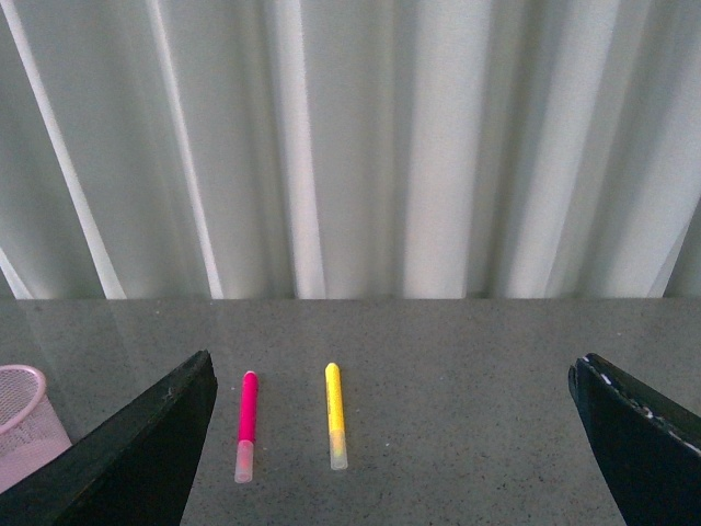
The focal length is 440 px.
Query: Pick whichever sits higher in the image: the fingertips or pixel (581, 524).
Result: the fingertips
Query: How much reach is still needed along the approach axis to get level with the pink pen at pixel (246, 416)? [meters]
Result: 0.230 m
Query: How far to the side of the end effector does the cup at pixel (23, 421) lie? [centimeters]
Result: left 26.4 cm
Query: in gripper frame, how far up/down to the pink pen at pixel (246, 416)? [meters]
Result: down 0.282 m
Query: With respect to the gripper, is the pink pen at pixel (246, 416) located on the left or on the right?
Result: left
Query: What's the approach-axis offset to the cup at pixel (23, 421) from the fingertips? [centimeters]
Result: 15.5 cm
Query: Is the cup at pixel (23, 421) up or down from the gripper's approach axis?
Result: down
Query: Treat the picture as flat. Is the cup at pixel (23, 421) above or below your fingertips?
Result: below
